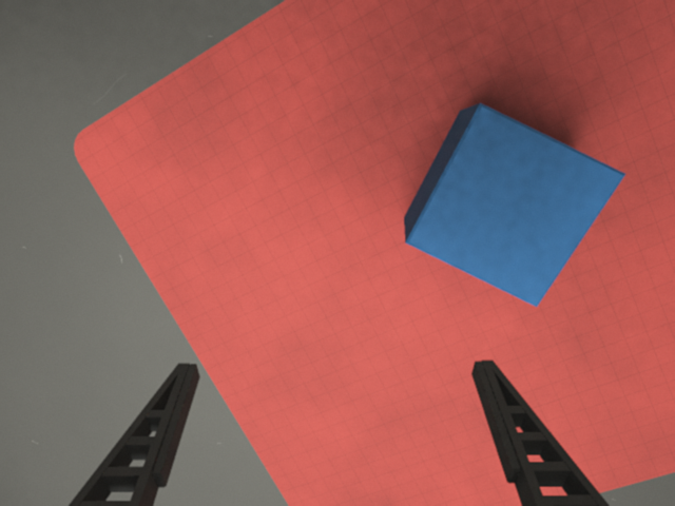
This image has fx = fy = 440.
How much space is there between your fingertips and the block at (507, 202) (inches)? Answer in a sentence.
The block at (507, 202) lies roughly 3.6 inches from the fingertips.
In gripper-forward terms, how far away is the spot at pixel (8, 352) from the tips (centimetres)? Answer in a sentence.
Looking down the gripper's axis, the fingertips are behind the spot at pixel (8, 352) by 12.0 centimetres.
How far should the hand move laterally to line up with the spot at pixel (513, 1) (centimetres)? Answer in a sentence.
The lateral shift required before the jaws line up with the spot at pixel (513, 1) is 7.4 centimetres right.
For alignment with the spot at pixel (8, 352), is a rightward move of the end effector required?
No
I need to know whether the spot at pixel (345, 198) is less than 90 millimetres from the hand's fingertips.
No
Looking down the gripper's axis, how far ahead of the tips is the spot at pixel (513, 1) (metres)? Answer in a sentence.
In the gripper's forward direction, the gap from the tips to the spot at pixel (513, 1) measures 0.142 metres.
